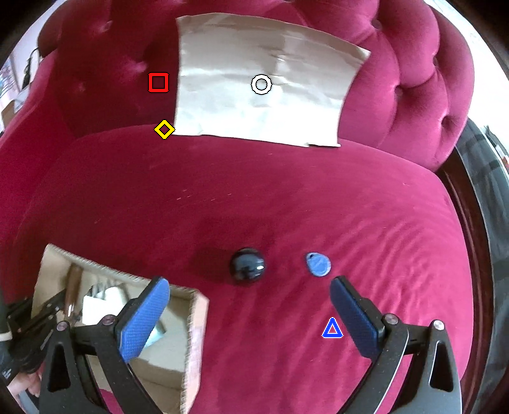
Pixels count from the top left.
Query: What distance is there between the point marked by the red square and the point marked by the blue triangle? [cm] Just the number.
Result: 48.1
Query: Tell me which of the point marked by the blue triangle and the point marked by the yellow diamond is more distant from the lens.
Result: point marked by the yellow diamond
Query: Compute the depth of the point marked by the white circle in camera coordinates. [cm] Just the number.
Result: 27.8
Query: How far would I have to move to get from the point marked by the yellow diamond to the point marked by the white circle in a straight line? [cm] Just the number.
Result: 20.0
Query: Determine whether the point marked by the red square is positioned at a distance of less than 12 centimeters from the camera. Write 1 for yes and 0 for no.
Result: 0
